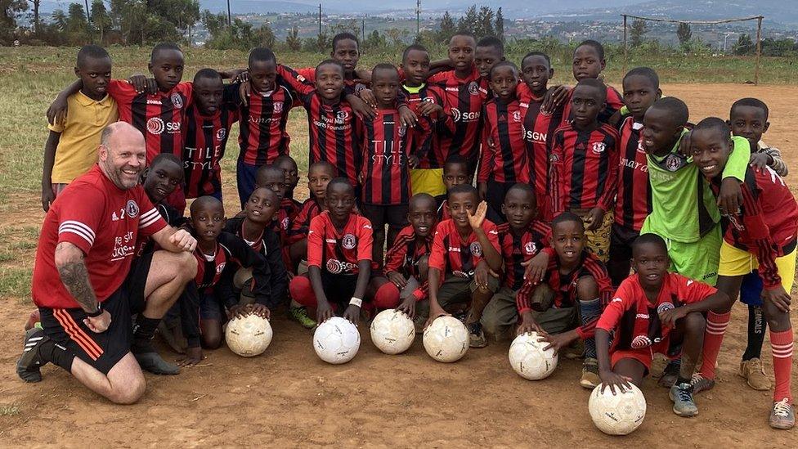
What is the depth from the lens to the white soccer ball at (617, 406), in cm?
423.0
